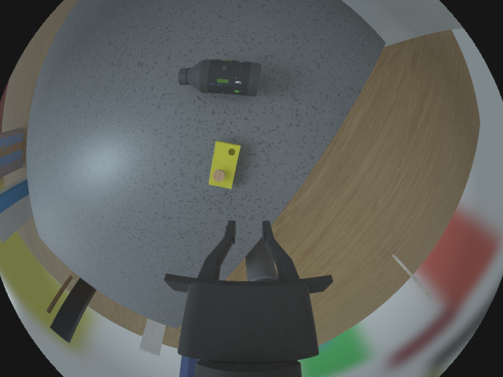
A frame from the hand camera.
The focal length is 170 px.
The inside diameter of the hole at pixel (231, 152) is 1.3 cm.
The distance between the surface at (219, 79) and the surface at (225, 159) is 13.2 cm.
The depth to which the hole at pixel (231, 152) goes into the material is 0.9 cm.
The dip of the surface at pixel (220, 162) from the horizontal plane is 0°.
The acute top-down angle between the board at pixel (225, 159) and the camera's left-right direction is 77°.
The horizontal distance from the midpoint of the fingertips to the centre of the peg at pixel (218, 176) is 4.1 cm.
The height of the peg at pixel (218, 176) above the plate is 0.7 cm.
